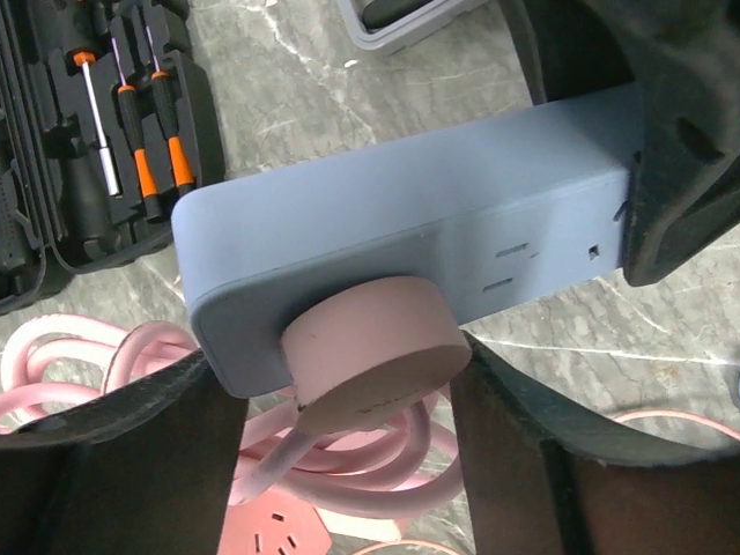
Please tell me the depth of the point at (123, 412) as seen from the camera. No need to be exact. ~8 centimetres
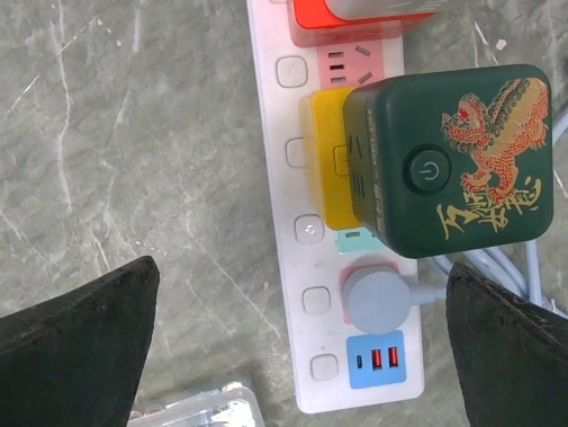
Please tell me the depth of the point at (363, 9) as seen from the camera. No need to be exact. ~17 centimetres
